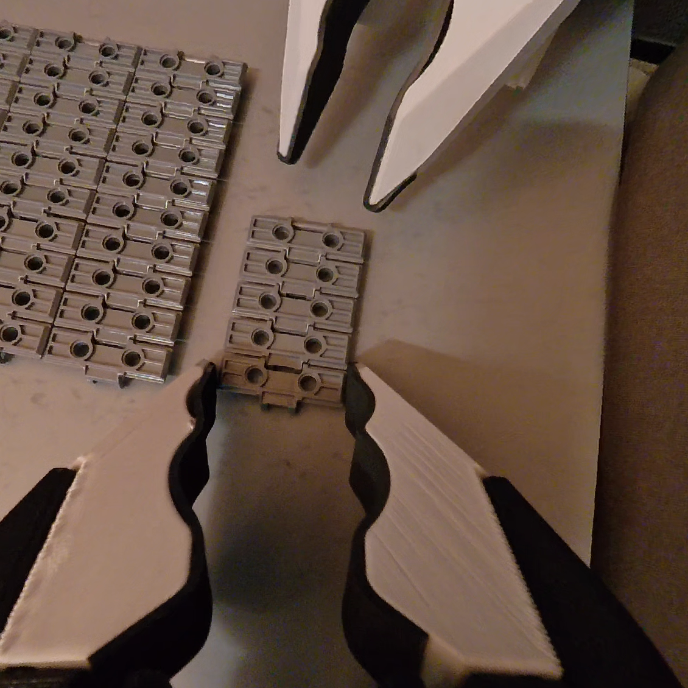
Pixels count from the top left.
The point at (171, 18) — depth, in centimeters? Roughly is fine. 20 centimeters
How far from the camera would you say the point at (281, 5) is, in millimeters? 209 millimeters
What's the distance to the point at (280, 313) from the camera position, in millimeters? 159 millimeters
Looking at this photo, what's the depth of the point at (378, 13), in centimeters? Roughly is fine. 18 centimeters
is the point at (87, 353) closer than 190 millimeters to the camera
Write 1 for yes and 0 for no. 1
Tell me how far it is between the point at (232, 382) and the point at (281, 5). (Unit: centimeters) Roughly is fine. 15 centimeters
